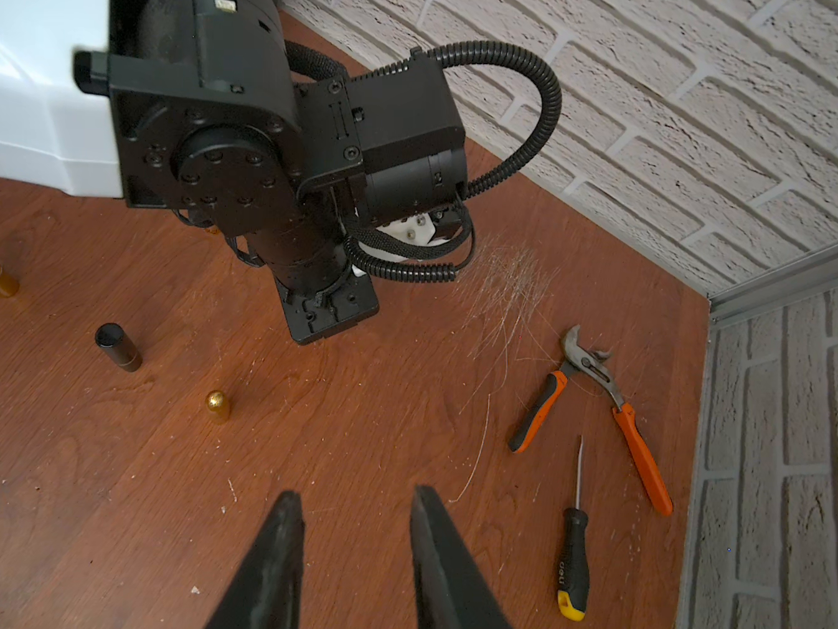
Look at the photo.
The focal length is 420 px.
[INFO] fingers to the screwdriver located at (574, 557) forward along the approach axis: 19 centimetres
[INFO] sideways and up-down fingertip shift to the screwdriver located at (574, 557): 20 centimetres right / 32 centimetres down
